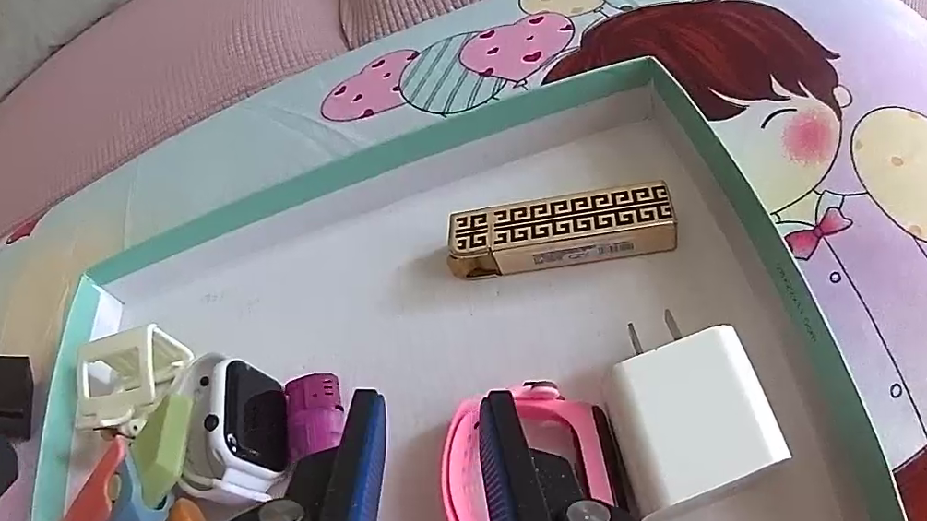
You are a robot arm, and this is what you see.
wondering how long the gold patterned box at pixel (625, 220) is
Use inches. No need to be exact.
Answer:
3 in
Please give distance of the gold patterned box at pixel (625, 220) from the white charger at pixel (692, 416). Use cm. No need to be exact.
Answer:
7 cm
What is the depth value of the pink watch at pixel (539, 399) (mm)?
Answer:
157 mm
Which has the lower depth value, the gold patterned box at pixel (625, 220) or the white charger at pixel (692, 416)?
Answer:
The white charger
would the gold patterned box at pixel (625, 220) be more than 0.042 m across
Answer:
No
